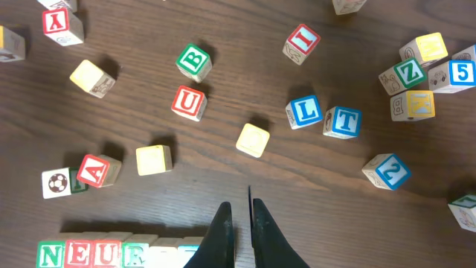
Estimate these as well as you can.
Operator: If this photo were flipped top-to-bottom, would the yellow-faced cube at <253, 138> appear to the left or right of the blue-faced cube at <343, 122>?
Robot: left
Operator: Counting objects from the left edge of the photo, would the yellow-faced cube at <253, 138> be counted before the yellow-edged cube at <90, 77>?
Robot: no
Operator: Which of the blue-faced cube at <343, 122> or the yellow-edged cube at <90, 77> would come nearer the other if slid leftward in the camera's view?
Robot: the blue-faced cube
